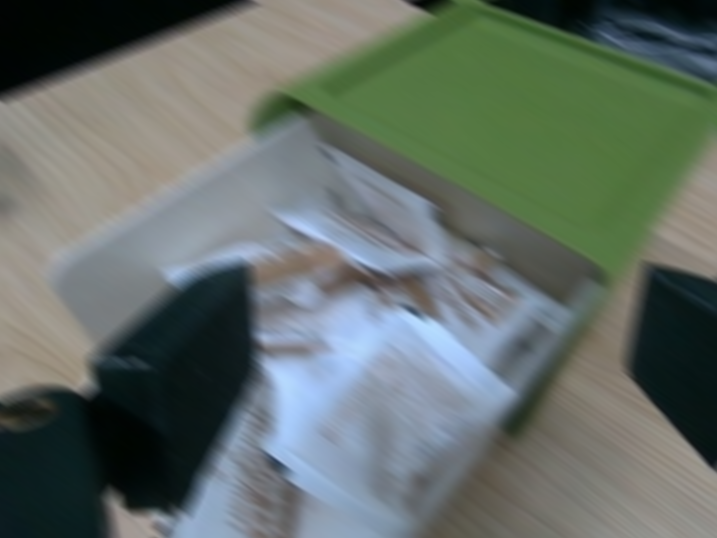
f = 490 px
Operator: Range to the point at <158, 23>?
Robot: 80.4 centimeters
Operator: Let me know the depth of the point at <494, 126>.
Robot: 17.8 centimeters
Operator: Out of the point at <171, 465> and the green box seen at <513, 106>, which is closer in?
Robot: the point at <171, 465>
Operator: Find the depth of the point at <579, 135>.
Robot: 17.4 centimeters
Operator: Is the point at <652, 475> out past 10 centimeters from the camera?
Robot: yes
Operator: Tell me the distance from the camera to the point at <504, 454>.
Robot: 22.4 centimeters
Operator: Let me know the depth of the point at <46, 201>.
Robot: 34.6 centimeters
